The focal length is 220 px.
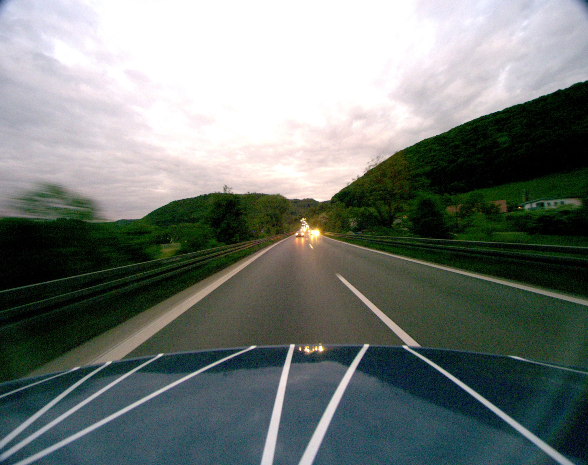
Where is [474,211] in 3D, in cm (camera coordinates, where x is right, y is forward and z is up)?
(5880, 7182, 678)

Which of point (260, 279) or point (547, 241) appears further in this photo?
point (547, 241)

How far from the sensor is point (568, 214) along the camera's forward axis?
176 feet

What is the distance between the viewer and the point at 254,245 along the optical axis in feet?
67.5

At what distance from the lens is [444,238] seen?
67.4ft

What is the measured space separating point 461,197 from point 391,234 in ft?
229

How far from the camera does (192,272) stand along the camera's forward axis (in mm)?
7716

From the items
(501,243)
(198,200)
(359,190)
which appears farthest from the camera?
(198,200)

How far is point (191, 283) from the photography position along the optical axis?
6848 mm

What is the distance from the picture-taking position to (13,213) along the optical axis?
350 inches

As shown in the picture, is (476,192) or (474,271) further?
(476,192)

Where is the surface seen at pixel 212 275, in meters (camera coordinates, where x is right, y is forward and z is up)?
(-3.16, 8.51, -1.66)

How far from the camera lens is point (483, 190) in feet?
235

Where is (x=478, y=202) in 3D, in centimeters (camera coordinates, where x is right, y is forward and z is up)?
(6047, 7222, 976)

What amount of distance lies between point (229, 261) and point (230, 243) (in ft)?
69.3

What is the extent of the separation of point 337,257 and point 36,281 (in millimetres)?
14481

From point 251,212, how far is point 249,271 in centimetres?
3218

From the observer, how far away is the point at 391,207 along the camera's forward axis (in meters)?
34.5

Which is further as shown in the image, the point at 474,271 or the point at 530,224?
the point at 530,224

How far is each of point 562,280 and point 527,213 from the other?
81.2 meters

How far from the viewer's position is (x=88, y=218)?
33.6ft

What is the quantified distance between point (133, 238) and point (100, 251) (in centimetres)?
266

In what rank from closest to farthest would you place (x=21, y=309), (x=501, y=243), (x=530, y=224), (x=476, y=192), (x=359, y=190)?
1. (x=21, y=309)
2. (x=501, y=243)
3. (x=359, y=190)
4. (x=530, y=224)
5. (x=476, y=192)
